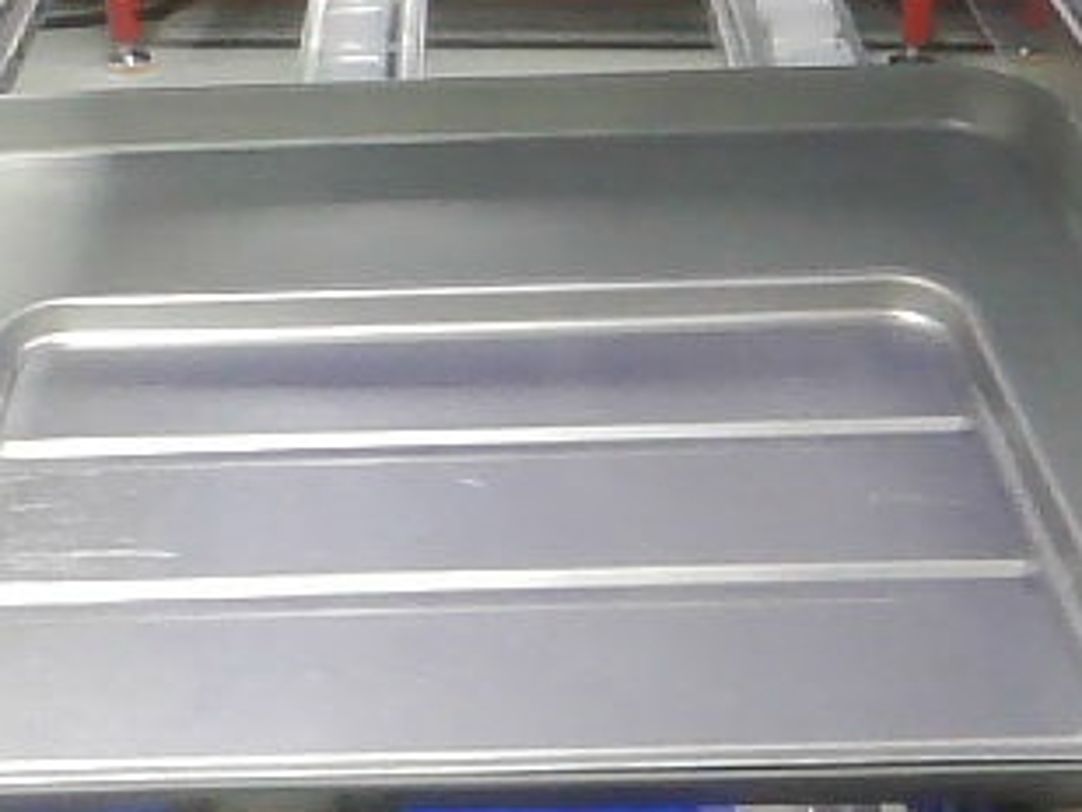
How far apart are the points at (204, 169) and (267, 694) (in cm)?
20.5
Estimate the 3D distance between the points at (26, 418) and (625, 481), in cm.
13.6
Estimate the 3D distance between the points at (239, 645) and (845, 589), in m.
0.12
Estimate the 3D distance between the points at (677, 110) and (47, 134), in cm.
18.2
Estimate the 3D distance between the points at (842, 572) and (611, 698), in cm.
5.9
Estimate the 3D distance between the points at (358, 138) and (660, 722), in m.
0.23
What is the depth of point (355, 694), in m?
0.32
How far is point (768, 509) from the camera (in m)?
0.36
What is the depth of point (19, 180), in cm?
49.0
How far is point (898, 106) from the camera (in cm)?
49.6
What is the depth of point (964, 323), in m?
0.41
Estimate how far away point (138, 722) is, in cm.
31.7
